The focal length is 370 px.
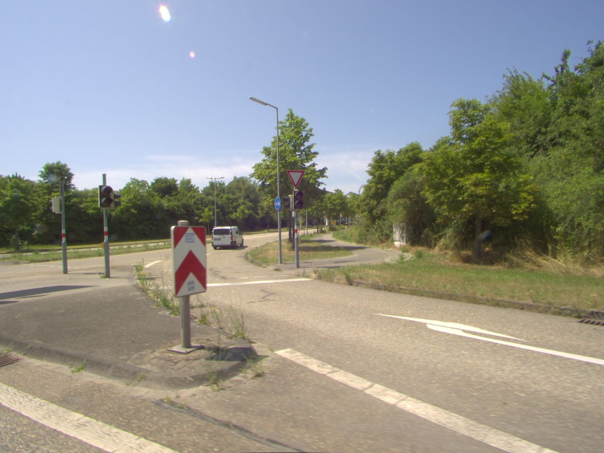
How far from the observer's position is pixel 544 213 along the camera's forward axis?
14431 millimetres

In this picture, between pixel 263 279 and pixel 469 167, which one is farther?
pixel 469 167

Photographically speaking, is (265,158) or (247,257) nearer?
(247,257)

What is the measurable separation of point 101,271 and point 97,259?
8.34 metres

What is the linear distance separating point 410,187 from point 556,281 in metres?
10.7

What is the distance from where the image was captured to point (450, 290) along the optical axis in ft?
28.6

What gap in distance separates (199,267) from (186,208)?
69110 mm

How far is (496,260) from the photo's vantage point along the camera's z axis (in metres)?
15.6

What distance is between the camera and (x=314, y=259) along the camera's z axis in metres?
19.0

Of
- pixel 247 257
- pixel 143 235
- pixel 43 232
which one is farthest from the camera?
pixel 143 235

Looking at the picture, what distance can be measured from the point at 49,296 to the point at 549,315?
34.0 feet

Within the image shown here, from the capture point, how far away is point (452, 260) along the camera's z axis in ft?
52.9

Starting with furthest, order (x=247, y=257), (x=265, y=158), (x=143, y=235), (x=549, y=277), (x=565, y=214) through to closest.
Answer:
(x=143, y=235) > (x=265, y=158) > (x=247, y=257) > (x=565, y=214) > (x=549, y=277)

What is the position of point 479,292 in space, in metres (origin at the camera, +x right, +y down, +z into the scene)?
(3.92, 1.41, 8.44)

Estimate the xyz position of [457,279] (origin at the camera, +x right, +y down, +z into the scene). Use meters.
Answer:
(4.29, 1.41, 10.47)

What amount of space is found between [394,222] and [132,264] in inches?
681

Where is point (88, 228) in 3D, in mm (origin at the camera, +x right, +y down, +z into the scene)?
(-30257, 317, 50977)

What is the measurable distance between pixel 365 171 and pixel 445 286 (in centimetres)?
1973

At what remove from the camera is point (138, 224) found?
6093cm

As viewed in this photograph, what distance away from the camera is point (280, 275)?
13.7m

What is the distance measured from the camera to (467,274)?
11442 mm

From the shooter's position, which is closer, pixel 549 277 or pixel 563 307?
pixel 563 307

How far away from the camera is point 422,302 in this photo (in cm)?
823
